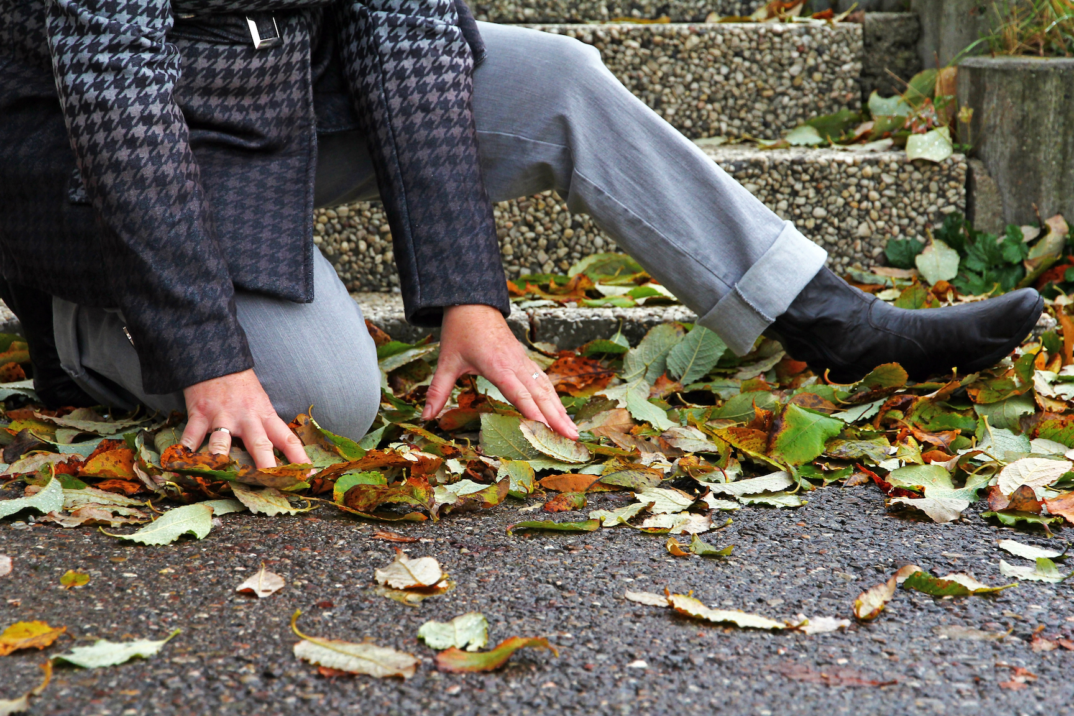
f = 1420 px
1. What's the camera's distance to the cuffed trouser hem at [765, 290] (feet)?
4.3 ft
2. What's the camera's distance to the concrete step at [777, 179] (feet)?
5.9 ft
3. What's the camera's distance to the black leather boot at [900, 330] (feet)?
4.5 ft
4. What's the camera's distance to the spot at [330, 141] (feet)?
4.5 ft
